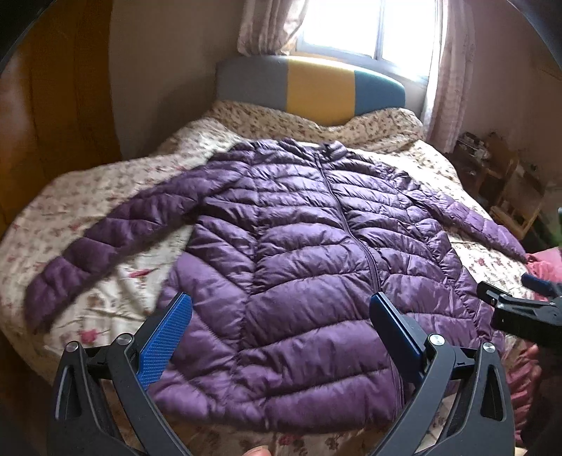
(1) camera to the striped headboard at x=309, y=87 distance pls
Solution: 36.3 inches
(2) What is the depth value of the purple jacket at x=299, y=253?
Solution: 9.7 inches
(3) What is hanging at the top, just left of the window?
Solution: It is a light-coloured curtain.
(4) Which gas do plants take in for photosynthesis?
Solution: Carbon dioxide
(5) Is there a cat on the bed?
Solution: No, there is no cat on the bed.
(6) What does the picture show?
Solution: A purple puffer jacket lies spread out on a bed with floral bedding, with black gripper fingers in the foreground and a bright window behind.
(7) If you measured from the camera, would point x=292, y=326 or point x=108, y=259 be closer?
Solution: Point x=292, y=326
